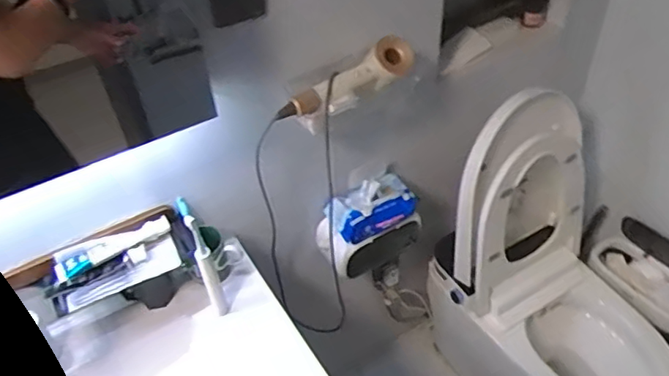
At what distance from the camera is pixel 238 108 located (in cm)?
94.1

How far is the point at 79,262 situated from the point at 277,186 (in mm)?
361

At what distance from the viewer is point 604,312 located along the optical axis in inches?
56.65

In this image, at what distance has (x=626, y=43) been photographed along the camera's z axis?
1450 millimetres

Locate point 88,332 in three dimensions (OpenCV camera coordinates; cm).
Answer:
(-43.8, 25.8, 100.8)

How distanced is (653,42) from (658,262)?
0.595m

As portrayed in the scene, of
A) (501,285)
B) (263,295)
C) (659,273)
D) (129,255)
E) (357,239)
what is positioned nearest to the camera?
(129,255)

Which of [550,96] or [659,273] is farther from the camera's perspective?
[659,273]

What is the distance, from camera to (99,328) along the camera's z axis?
1.010 metres

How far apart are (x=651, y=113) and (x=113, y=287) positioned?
1382mm

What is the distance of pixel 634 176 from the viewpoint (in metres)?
1.565

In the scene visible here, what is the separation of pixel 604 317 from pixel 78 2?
4.803 ft

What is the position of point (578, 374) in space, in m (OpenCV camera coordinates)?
(0.641, 0.489, 1.484)

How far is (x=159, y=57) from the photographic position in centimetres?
182.0

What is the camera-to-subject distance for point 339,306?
1275 millimetres

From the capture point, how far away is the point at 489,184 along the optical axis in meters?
1.233

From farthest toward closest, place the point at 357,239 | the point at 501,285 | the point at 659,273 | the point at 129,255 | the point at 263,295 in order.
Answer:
the point at 659,273 → the point at 501,285 → the point at 357,239 → the point at 263,295 → the point at 129,255

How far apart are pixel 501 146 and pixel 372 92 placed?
0.368m

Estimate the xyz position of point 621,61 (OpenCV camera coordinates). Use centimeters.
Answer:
(75.1, -33.0, 147.7)

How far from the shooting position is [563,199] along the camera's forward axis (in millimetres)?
1457

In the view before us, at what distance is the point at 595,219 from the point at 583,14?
59.0 centimetres

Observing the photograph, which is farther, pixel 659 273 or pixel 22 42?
pixel 659 273
